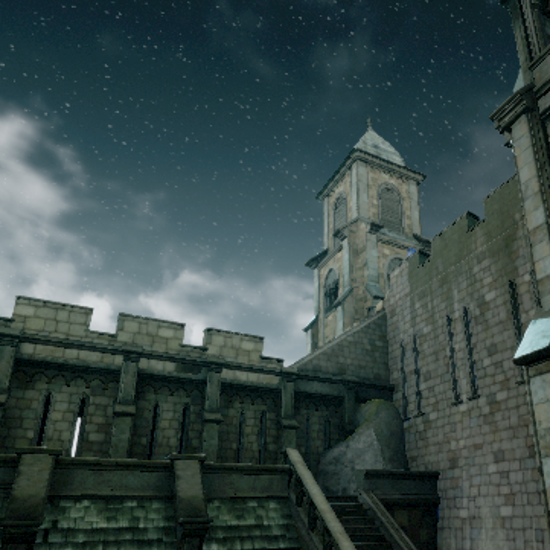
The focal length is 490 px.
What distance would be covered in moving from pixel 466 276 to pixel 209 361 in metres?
10.1

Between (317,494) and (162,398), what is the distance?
7145 millimetres

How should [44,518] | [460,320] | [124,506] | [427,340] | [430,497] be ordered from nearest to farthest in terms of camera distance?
[44,518] → [124,506] → [430,497] → [460,320] → [427,340]

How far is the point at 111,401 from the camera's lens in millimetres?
16779

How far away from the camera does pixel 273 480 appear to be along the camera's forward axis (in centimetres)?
1421

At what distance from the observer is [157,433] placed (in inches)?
660

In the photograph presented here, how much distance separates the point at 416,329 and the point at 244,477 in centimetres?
991

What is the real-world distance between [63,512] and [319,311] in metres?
21.6

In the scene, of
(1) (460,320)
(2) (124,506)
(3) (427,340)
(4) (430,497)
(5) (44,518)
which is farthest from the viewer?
(3) (427,340)

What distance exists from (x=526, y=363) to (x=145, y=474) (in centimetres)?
1013

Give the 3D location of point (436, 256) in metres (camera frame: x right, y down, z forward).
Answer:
(6.81, -0.72, 19.94)

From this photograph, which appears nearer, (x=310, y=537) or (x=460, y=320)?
(x=310, y=537)

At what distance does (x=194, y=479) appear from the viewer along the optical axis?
12819 mm

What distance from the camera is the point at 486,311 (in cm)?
1631

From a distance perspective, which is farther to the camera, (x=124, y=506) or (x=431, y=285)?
(x=431, y=285)

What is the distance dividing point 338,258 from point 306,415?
1365 centimetres

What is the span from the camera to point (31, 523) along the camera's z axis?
10.3m

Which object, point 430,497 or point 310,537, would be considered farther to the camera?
point 430,497

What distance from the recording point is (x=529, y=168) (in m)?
10.9

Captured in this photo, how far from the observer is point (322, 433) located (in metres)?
18.8

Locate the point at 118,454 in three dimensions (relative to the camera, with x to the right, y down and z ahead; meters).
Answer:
(-4.82, 5.71, 15.56)

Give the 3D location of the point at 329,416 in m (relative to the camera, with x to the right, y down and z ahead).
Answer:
(2.26, 5.85, 19.26)

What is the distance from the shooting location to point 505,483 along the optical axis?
1323 centimetres
